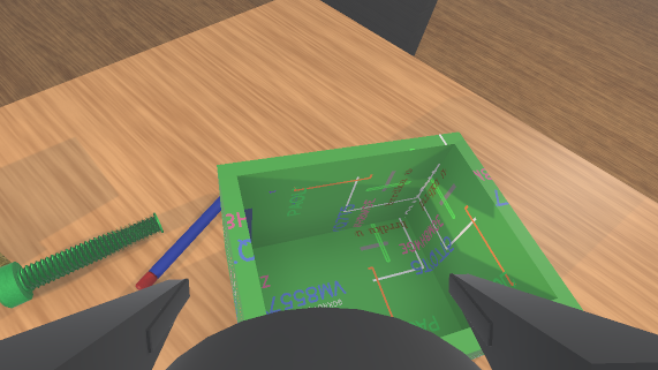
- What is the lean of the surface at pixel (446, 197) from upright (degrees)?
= 0
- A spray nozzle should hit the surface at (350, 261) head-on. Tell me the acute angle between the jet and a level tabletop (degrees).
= 90
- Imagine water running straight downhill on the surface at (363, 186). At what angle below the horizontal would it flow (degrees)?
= 90
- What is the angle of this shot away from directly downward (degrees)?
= 37
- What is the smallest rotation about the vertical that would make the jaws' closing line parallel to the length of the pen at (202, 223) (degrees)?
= 59
